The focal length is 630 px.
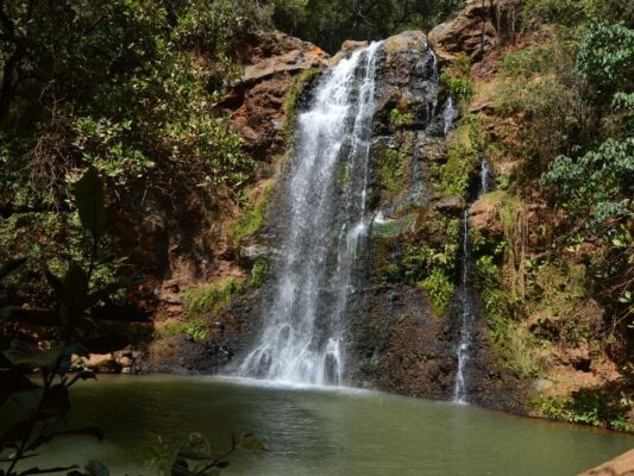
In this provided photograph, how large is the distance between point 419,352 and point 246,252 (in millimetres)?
5137

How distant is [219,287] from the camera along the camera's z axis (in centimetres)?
1509

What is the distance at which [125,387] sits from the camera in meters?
11.2

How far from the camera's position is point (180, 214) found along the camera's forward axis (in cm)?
1581

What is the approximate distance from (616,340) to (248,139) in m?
10.4

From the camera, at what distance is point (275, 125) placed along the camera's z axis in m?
17.3

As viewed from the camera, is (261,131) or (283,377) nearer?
(283,377)

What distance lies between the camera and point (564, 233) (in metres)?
12.4

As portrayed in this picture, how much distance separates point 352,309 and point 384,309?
2.35 ft

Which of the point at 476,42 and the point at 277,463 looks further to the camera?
the point at 476,42

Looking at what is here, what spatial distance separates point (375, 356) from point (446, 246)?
2.71 metres

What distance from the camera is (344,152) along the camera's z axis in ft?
52.1

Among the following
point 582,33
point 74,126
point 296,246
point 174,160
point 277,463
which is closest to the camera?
point 277,463

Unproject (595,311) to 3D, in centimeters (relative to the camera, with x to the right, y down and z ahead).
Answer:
(473, 124, 1083)

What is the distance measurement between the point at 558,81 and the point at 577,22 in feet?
7.96

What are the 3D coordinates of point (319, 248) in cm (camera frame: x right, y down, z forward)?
(5, 24, 1482)

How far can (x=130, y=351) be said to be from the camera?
44.2 ft

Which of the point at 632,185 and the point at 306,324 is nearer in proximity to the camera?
the point at 632,185

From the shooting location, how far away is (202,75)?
42.4ft

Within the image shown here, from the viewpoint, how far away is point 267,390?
11365 mm

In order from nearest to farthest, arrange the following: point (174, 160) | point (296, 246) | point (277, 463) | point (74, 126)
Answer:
point (277, 463)
point (74, 126)
point (174, 160)
point (296, 246)

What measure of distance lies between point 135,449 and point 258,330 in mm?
7223

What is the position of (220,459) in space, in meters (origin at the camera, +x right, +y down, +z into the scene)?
(-0.23, 0.52, 1.48)
